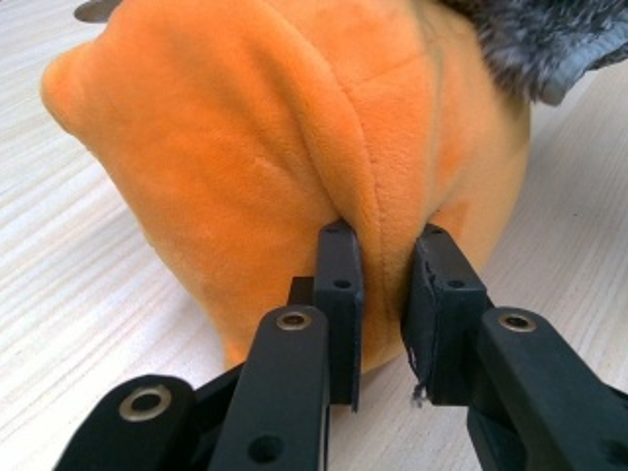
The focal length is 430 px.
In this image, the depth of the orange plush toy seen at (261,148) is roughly 8.8 cm.
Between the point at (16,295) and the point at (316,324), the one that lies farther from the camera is the point at (16,295).
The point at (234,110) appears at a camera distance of 8.7 cm.
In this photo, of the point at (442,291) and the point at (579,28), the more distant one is the point at (579,28).
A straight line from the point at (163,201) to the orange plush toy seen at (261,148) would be 2.8 cm long.
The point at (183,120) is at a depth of 9.1 cm.
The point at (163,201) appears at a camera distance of 9.9 cm.
